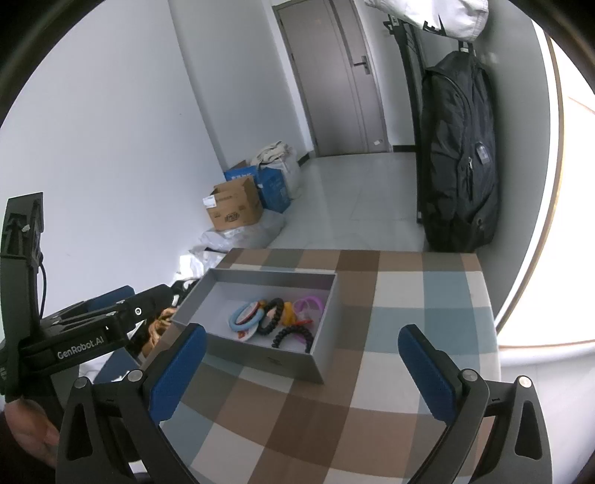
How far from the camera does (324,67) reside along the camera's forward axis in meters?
1.752

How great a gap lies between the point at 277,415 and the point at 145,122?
4.126 ft

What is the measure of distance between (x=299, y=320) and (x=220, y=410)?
0.139 m

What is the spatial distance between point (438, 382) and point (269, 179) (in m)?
1.416

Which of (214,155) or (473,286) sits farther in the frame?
(214,155)

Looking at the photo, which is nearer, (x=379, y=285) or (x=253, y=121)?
(x=379, y=285)

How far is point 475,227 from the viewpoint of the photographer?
1.132 feet

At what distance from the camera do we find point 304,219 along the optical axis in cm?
139.3

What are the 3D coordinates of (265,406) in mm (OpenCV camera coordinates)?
(-39, 149, 196)

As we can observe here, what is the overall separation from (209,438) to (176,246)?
1098mm

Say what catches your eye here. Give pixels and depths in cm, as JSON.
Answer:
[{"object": "box", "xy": [260, 357], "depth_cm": 20.4}]

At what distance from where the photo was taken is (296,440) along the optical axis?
0.162 metres

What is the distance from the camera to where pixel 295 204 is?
5.234ft

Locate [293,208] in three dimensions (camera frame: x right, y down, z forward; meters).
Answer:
(-0.068, -0.344, 1.542)

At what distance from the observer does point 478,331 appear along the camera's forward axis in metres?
0.189

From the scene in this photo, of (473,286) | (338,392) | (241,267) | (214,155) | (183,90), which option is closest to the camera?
(338,392)

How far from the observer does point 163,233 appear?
3.280 ft

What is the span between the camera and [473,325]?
7.75 inches
